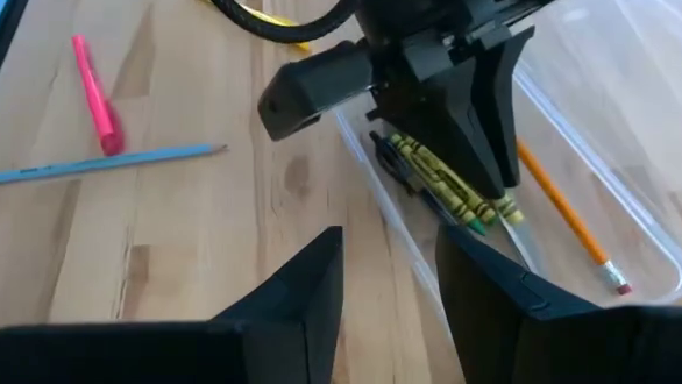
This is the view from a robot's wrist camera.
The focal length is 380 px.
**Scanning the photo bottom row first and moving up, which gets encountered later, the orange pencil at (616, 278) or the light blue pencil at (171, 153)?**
The light blue pencil

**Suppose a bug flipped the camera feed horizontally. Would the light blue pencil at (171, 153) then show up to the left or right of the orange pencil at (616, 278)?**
Right

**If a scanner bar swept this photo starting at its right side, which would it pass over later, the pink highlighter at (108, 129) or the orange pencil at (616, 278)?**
The pink highlighter

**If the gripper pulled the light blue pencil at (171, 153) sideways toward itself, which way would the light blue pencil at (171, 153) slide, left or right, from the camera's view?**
Right

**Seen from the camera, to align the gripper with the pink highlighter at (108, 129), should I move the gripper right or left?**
Left

